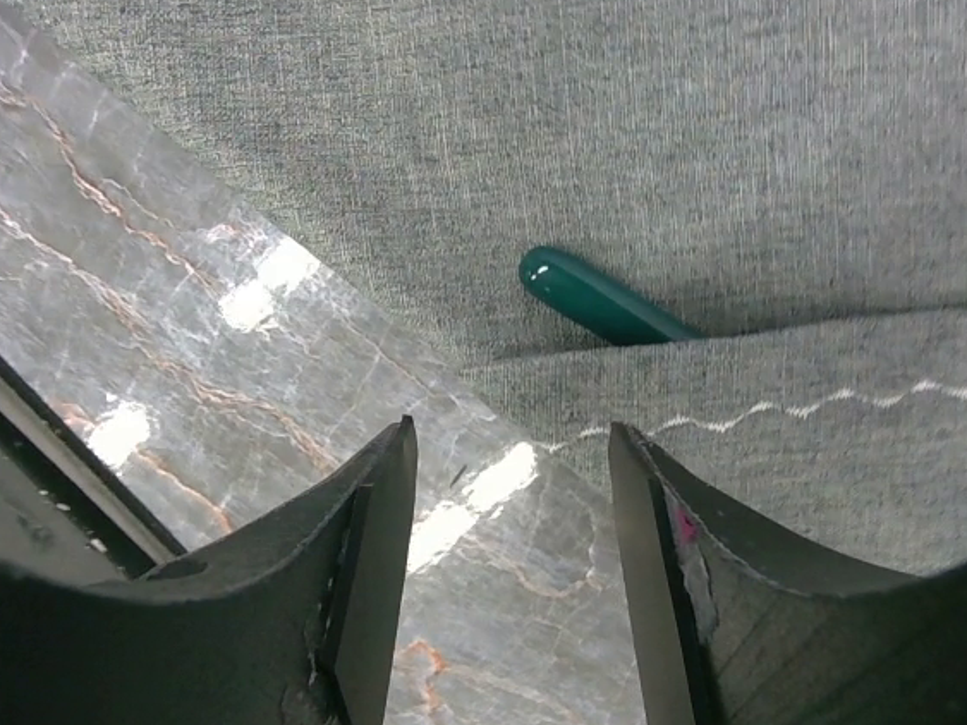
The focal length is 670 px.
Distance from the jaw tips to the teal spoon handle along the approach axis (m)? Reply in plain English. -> The gripper's remaining advance to be level with the teal spoon handle is 0.047 meters.
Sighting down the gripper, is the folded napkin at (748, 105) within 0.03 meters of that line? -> no
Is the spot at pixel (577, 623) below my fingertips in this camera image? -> Yes.
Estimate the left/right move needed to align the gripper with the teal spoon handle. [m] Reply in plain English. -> In the left-right direction, the teal spoon handle is displaced from the claw by 0.024 meters to the right.
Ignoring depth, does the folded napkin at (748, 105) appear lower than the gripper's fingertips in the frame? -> No.
